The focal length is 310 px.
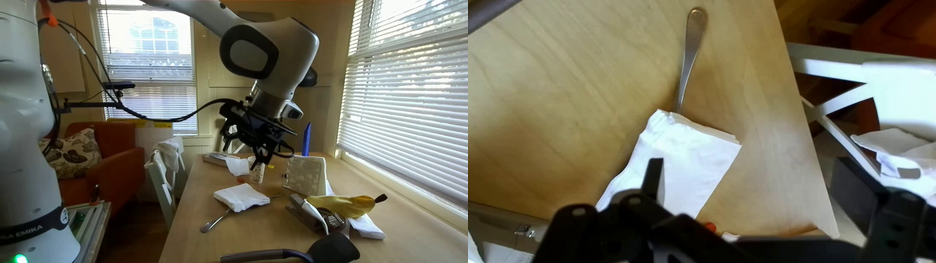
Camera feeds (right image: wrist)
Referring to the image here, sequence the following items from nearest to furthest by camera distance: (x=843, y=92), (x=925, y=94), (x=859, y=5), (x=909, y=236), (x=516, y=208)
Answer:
(x=909, y=236)
(x=516, y=208)
(x=925, y=94)
(x=843, y=92)
(x=859, y=5)

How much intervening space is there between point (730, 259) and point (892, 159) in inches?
19.45

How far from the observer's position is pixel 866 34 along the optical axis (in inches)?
48.46

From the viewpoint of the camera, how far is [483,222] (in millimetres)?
314

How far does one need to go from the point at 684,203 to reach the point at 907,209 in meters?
0.392

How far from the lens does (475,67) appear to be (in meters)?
0.280

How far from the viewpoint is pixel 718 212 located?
0.552 metres

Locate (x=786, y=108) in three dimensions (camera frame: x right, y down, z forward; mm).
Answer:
(135, -37, 509)

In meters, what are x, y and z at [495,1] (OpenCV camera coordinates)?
(-0.165, -0.103, 0.244)

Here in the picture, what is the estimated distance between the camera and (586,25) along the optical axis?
31.0 centimetres

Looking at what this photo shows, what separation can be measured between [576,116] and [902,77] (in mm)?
398

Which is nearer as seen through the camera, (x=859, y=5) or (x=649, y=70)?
(x=649, y=70)

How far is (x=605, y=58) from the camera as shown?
334 millimetres

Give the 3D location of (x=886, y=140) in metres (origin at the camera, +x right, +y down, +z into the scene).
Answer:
(0.297, 0.014, 0.515)

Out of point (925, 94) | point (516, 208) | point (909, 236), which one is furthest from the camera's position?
point (925, 94)

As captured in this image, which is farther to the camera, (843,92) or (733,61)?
(843,92)

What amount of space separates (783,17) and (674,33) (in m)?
1.167

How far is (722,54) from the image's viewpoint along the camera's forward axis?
0.403 metres

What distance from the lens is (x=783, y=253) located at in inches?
3.59

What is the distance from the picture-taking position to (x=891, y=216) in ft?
0.327

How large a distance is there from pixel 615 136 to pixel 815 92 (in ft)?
5.032

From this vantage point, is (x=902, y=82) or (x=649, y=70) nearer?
(x=649, y=70)

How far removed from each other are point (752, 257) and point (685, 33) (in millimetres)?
322
